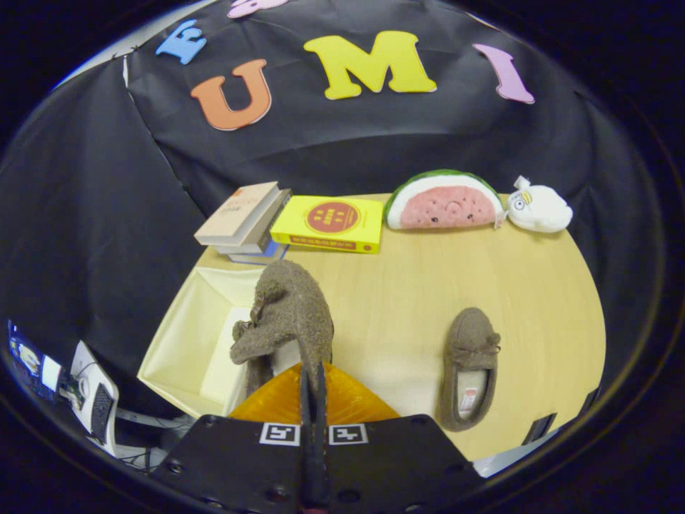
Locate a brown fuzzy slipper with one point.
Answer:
(287, 314)

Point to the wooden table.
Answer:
(402,300)

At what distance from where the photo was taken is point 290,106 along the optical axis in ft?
1.949

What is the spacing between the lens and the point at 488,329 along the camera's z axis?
0.900 ft

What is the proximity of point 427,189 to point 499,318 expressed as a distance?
0.348 m

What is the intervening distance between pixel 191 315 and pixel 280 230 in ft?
1.000

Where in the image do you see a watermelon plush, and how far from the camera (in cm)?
(443, 200), 47.1 cm

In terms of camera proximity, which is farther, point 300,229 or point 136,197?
point 136,197

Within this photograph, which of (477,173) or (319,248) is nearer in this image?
(319,248)

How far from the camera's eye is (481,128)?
0.536 meters

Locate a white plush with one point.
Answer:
(539, 207)

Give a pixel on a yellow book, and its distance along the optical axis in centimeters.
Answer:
(330, 223), 54.5 centimeters

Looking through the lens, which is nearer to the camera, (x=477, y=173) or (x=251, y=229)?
(x=251, y=229)

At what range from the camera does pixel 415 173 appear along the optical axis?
72.7 cm

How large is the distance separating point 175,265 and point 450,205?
112.9 centimetres

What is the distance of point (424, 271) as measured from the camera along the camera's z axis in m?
0.465

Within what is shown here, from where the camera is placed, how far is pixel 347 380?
0.362ft

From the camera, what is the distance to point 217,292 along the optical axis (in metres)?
0.406

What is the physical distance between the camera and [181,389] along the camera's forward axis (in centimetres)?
26.1

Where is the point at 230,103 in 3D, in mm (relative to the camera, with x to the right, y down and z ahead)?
(-391, -652, 576)

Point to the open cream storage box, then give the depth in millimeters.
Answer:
[181,343], 304 millimeters

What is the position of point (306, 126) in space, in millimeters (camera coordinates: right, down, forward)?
(-110, -507, 647)

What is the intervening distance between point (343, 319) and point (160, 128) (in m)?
1.154
